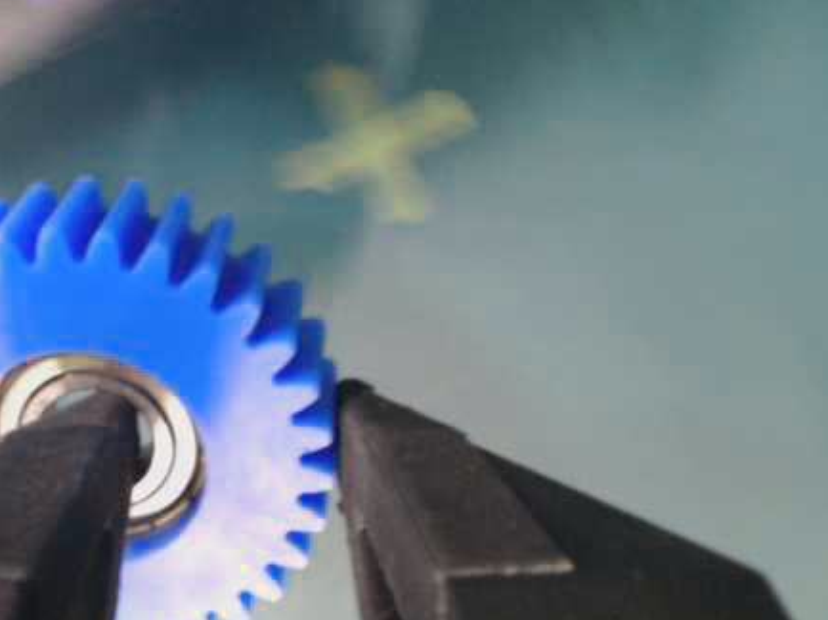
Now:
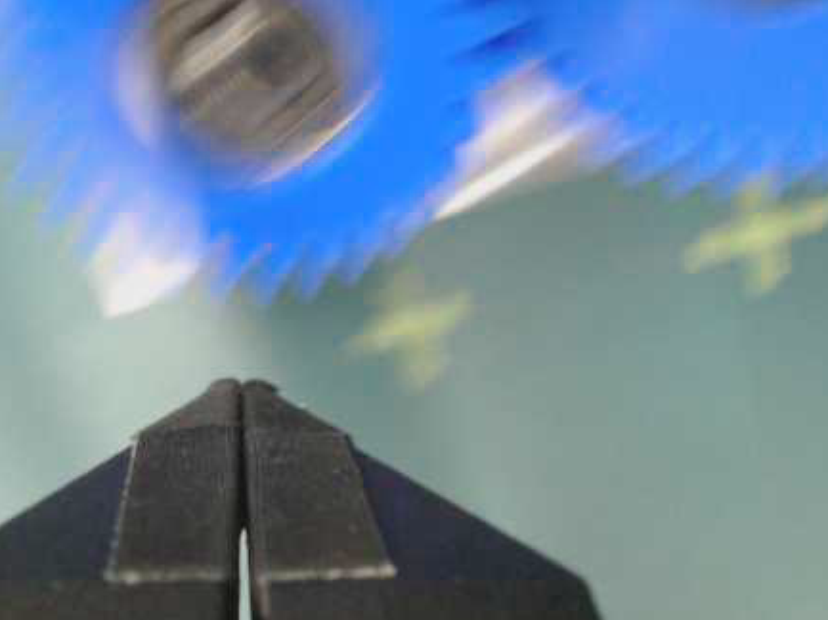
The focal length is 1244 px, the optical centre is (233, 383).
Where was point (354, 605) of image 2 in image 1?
on the gripper
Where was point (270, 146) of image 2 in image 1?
out of view
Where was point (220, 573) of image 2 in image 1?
on the gripper
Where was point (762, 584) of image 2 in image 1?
out of view
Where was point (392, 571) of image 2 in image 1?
on the gripper
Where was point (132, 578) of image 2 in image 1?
on the gripper
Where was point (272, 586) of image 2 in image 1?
on the gripper
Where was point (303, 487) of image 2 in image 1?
on the gripper
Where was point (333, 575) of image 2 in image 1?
on the gripper
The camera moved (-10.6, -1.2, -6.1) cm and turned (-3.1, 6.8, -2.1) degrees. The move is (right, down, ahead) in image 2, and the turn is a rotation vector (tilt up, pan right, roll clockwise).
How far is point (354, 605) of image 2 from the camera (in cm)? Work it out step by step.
Match in image 1: it moves with the camera, so can't triangulate
Depth ≈ 8.9 cm
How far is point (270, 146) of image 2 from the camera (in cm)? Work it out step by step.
Match in image 1: out of view, so can't triangulate
Depth ≈ 17.0 cm
